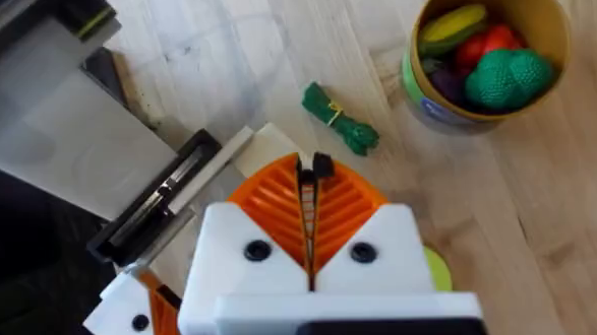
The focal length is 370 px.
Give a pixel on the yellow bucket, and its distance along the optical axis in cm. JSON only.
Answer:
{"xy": [486, 57], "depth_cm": 35.6}

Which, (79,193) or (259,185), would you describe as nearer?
(259,185)

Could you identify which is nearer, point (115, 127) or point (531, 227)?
point (115, 127)

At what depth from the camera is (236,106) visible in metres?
0.448

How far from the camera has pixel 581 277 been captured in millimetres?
413

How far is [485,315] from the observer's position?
1.352 feet

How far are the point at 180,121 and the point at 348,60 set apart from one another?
0.709 ft

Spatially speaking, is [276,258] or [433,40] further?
[433,40]

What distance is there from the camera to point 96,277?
4.090 ft

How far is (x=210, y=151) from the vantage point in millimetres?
249

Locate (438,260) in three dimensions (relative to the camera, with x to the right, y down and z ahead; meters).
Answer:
(0.151, 0.100, 0.401)

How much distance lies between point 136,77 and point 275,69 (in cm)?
17.0

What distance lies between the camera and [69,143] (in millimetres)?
185

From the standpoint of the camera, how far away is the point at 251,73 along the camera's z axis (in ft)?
1.483

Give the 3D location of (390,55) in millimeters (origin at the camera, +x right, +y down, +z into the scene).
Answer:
(112, -138, 451)

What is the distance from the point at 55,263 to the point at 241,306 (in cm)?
142.7

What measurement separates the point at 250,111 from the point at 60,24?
30.0 cm

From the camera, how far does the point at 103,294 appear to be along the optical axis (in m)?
0.250
